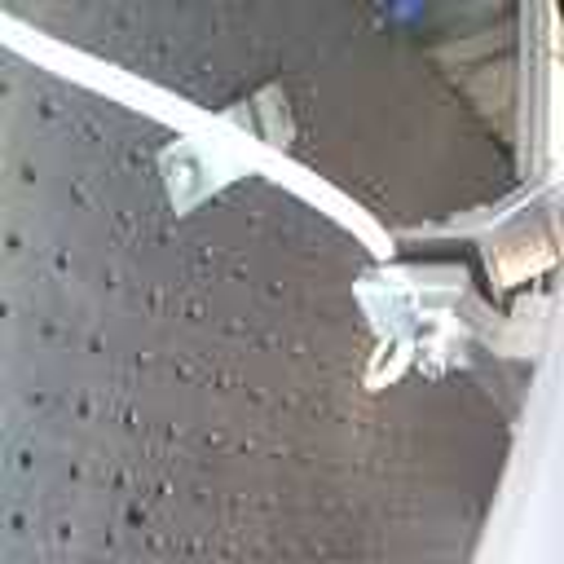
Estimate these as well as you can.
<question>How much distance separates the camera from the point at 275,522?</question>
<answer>It's about 11.4 in away.</answer>
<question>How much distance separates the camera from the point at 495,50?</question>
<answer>It's about 34.9 in away.</answer>
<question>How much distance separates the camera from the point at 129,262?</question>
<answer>It's about 9.1 in away.</answer>
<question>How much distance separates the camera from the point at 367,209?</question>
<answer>It's about 13.1 in away.</answer>
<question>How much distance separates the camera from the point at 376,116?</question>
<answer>It's about 13.2 in away.</answer>
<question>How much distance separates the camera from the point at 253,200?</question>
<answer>It's about 10.8 in away.</answer>
